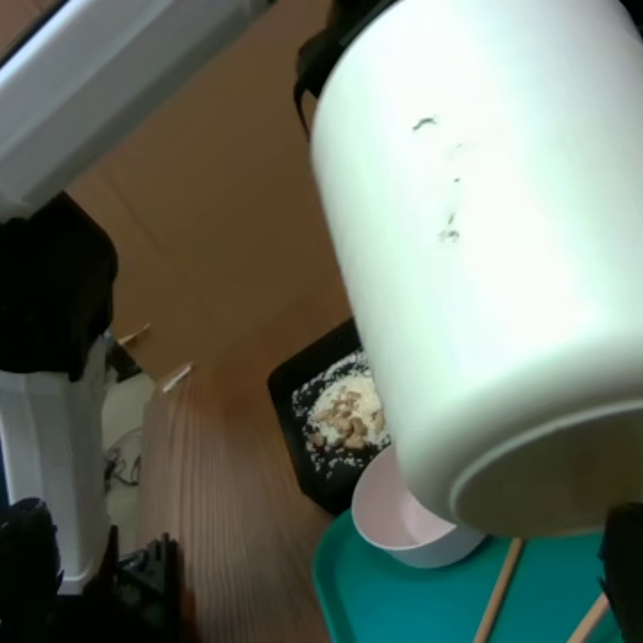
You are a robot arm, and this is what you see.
Prompt: which way sideways does the bowl at x=377, y=518 need to go in the picture to line up with the gripper?
A: left B: right
Response: A

Prompt: Would the fingertips go beyond being level with the bowl at x=377, y=518 if the gripper moved 20 cm the way it points?
A: No B: Yes
Response: A

